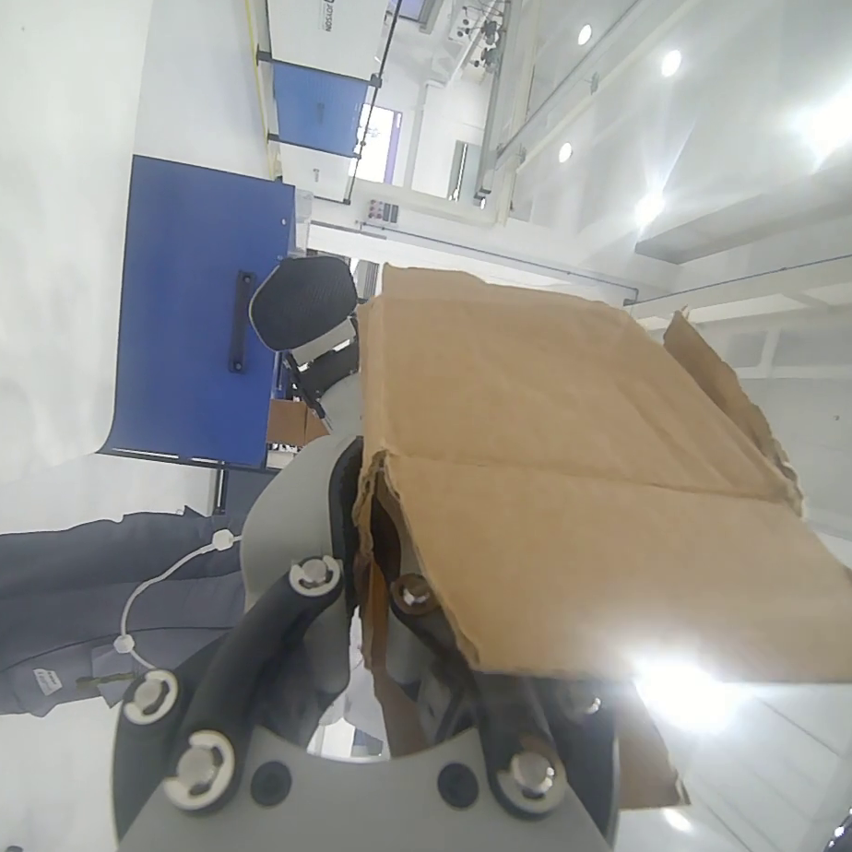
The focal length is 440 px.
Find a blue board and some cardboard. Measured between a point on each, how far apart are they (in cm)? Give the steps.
Blue board: pixel (198, 227), depth ≈ 58.6 cm
Cardboard: pixel (600, 518), depth ≈ 9.2 cm
Offset in the image plane ≈ 44.7 cm
Depth offset = 58.6 − 9.2 = 49.4 cm
Straight-line distance = √(offset in the image plane² + depth offset²) = √(44.7² + 49.4²) = 66.6 cm
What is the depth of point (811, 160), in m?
3.32
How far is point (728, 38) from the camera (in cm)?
332.7
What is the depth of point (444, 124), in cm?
599.3
